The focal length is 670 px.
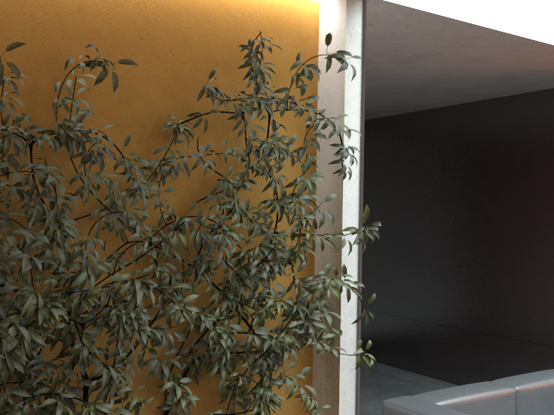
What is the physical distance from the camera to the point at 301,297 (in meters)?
3.39

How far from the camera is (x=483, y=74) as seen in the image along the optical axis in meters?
5.67

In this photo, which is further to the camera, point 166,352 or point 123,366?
point 166,352

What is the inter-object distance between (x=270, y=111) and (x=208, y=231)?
2.15 ft

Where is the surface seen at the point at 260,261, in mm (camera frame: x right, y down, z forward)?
(-81, 265, 3267)

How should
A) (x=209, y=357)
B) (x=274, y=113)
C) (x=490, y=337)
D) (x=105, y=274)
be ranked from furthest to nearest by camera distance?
(x=490, y=337) → (x=274, y=113) → (x=209, y=357) → (x=105, y=274)

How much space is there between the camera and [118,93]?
3220mm

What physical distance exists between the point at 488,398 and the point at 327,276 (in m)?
1.42

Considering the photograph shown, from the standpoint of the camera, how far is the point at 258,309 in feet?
10.9

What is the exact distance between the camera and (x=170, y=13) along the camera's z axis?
336cm

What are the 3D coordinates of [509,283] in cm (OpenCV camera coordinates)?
(228, 75, 651)

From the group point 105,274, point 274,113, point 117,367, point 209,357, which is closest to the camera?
point 117,367

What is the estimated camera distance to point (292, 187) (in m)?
3.76

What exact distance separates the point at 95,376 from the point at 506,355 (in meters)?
4.76

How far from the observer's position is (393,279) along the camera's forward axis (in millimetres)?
7905

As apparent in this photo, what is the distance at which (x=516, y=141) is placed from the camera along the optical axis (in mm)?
6477

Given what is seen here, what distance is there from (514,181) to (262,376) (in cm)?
416

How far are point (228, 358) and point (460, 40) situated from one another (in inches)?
109

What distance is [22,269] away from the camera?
2490 millimetres

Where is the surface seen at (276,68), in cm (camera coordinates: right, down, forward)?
(0, -77, 370)

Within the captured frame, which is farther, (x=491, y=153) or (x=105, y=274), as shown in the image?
(x=491, y=153)

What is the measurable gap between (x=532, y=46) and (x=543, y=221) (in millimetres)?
2086

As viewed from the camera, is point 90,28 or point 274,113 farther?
point 274,113
